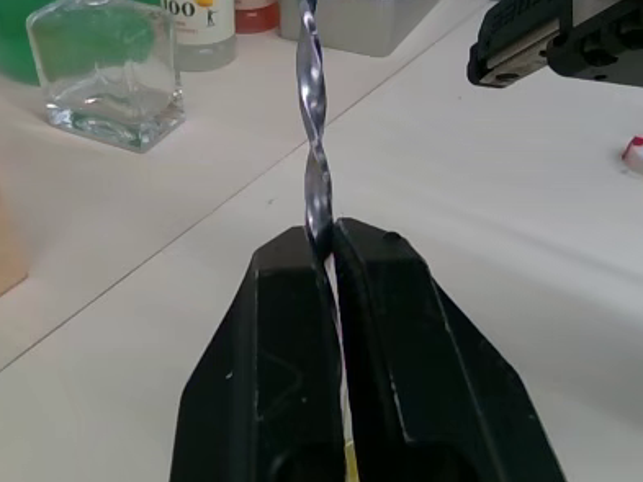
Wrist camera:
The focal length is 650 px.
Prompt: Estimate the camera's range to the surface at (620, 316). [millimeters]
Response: 332 mm.

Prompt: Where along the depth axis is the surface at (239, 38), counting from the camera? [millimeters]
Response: 571 mm.

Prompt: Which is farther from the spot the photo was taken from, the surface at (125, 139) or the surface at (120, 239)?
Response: The surface at (125, 139).

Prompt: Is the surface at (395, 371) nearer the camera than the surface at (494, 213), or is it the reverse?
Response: The surface at (395, 371).

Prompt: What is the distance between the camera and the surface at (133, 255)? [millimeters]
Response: 354 mm.

